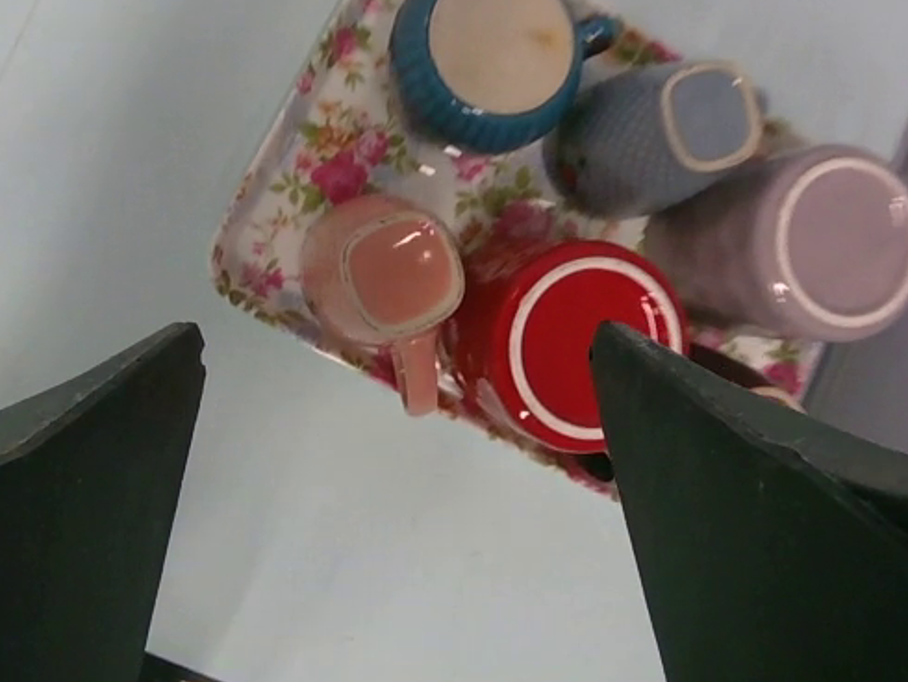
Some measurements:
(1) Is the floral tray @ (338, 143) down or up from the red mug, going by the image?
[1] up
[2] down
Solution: [1]
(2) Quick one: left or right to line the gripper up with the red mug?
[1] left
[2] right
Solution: [2]
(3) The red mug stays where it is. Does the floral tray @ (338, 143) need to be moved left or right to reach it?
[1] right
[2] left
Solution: [1]
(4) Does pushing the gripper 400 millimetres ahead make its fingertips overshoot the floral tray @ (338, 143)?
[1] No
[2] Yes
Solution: [2]
